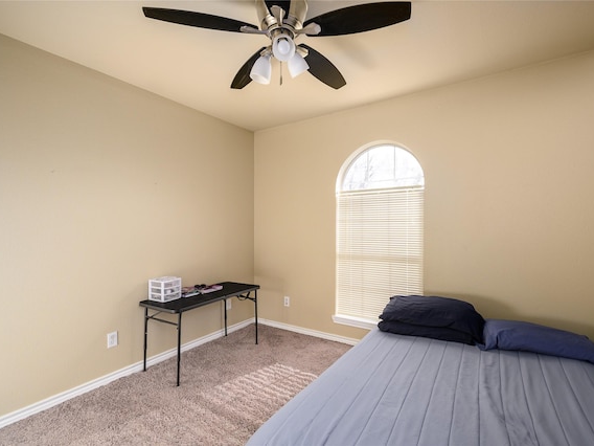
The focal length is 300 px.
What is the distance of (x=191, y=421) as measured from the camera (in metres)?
2.03

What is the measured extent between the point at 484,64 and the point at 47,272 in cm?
368

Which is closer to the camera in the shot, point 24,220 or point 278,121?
point 24,220

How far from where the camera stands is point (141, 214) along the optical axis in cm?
281

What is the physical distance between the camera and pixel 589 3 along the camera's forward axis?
1669mm

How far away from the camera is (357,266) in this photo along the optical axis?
3277mm

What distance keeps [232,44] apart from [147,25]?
53cm

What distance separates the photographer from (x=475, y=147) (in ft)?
8.44

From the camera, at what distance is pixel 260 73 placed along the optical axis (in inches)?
72.5

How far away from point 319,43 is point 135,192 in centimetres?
202

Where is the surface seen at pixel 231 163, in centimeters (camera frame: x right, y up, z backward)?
(-81, 74, -373)

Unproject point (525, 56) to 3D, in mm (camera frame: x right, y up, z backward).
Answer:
(1723, 1257, -2202)

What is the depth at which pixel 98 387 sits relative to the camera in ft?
8.05

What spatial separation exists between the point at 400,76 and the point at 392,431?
253 cm

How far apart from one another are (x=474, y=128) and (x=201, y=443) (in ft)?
10.3

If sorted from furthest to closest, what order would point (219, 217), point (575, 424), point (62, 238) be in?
1. point (219, 217)
2. point (62, 238)
3. point (575, 424)

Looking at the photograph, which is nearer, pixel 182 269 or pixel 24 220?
pixel 24 220

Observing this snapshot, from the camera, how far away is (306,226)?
358 centimetres

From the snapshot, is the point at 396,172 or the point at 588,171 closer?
the point at 588,171

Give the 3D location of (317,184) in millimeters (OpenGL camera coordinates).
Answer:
(243, 450, -3501)

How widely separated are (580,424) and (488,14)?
7.07 ft

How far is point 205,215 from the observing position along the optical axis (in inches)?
134

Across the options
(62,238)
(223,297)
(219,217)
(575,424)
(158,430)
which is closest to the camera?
(575,424)
